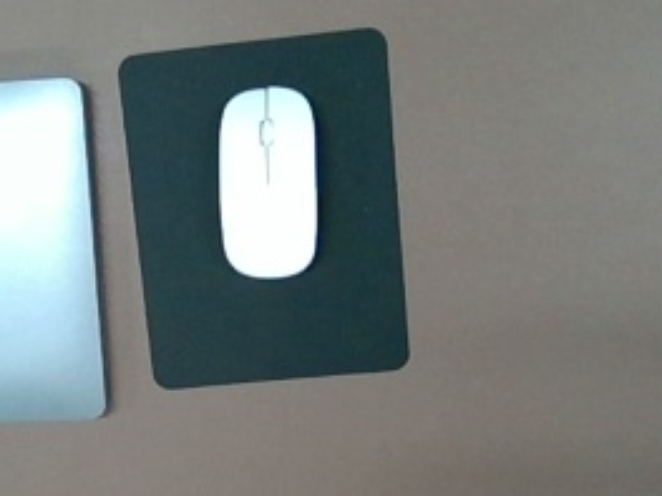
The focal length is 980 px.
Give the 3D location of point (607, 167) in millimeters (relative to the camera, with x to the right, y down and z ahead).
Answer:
(167, -47, 619)

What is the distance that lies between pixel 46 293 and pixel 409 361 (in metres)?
0.234

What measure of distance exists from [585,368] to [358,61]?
237 millimetres

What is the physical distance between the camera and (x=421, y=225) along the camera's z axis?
619 mm

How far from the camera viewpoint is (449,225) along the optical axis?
61.9 cm

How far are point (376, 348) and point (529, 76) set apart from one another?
188mm

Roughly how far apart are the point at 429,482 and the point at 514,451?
58 millimetres

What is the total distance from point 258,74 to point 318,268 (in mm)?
123

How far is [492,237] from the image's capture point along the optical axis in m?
0.620

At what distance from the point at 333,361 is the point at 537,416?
5.31 inches

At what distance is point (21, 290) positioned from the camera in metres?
0.610

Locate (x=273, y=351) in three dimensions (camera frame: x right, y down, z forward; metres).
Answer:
(-0.037, 0.066, 0.620)

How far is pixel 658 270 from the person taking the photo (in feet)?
2.040

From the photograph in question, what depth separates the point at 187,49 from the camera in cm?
61.2

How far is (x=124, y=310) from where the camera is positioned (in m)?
0.617

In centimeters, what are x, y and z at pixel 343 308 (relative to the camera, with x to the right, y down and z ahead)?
(0.7, 3.9, 61.9)

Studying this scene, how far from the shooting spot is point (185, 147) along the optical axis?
0.613 meters

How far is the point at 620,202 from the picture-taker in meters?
0.620
